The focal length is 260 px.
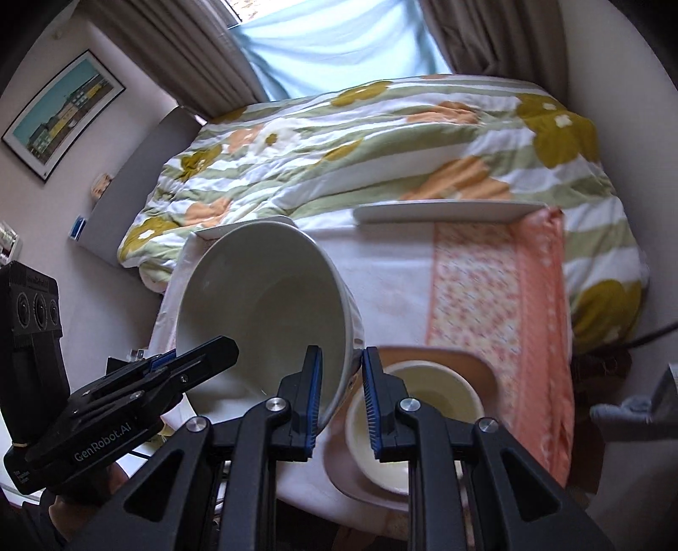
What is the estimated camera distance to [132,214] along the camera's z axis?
100.8 cm

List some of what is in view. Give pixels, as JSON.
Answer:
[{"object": "small cream bowl", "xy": [446, 396]}]

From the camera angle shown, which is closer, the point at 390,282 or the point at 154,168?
the point at 390,282

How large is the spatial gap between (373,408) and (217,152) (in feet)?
4.587

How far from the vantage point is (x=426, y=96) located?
2.258 ft

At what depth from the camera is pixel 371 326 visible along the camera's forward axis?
0.296 metres

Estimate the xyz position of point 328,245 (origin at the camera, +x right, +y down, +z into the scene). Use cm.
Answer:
(-1.5, -6.3, 37.1)

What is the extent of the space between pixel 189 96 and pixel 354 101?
1.151m

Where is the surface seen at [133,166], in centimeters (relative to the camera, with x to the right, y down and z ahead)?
(-112.9, -67.4, 97.7)

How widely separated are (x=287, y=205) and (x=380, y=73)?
3.243 feet

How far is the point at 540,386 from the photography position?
19.2 cm

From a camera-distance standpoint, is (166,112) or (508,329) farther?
(166,112)

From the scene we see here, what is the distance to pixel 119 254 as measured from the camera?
0.871 metres

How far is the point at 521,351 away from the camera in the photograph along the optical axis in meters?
0.217

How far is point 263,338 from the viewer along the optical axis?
0.160m

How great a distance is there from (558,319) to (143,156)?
1.741m

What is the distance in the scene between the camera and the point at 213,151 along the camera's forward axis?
1.106m

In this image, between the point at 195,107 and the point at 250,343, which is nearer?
the point at 250,343
